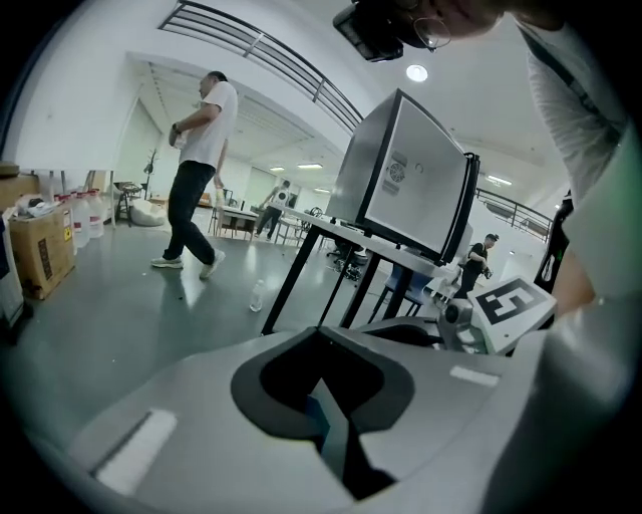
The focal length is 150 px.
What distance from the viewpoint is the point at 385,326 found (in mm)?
156

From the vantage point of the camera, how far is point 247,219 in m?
2.55

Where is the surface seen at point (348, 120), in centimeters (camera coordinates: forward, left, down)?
(298.2, -80.1, -326.2)

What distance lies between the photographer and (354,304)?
1.368ft

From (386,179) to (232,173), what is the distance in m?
6.61

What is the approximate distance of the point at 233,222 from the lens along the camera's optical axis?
8.345 feet

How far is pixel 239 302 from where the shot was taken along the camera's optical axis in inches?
41.38

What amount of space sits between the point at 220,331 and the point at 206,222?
4.17 metres

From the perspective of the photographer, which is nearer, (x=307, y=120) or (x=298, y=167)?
(x=307, y=120)

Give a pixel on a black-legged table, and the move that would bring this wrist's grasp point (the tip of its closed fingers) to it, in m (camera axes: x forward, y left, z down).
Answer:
(345, 236), offset (0.160, -0.045, -0.085)

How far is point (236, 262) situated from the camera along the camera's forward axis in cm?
168.1

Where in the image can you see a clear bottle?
[258,294]

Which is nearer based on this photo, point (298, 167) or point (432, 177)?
point (432, 177)

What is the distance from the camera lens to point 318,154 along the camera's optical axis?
386.8cm

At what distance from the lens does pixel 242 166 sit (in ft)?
17.45

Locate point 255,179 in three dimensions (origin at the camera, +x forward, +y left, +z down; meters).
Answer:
(5.394, 2.371, -2.940)

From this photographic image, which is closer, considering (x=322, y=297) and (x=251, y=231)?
(x=322, y=297)

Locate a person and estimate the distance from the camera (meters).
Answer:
(196, 170), 0.767 meters

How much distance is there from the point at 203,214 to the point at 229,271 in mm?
4724

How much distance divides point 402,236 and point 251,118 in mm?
4157

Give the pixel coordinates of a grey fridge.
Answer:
[407,177]
